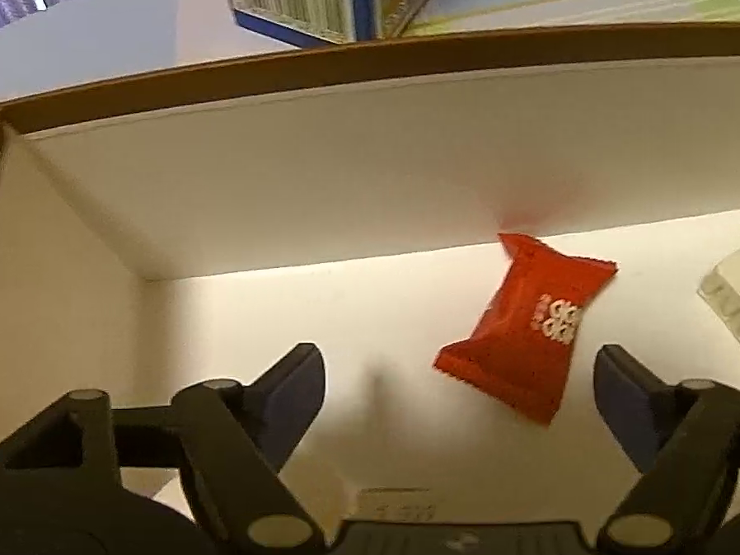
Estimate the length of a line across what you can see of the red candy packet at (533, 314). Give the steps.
Actual size ≈ 5.8 cm
Endpoints: (490, 396), (565, 254)
Size in the image = √((565 - 490)² + (396 - 254)²) = 161 px
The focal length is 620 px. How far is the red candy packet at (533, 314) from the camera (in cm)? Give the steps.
Depth = focal length · actual size / size in the image = 620 · 5.8 / 161 = 22.3 cm
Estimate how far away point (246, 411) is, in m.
0.10
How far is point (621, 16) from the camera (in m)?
0.33
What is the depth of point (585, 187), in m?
0.22
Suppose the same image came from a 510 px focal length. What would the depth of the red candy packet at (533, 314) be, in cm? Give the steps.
Depth = focal length · actual size / size in the image = 510 · 5.8 / 161 = 18.4 cm
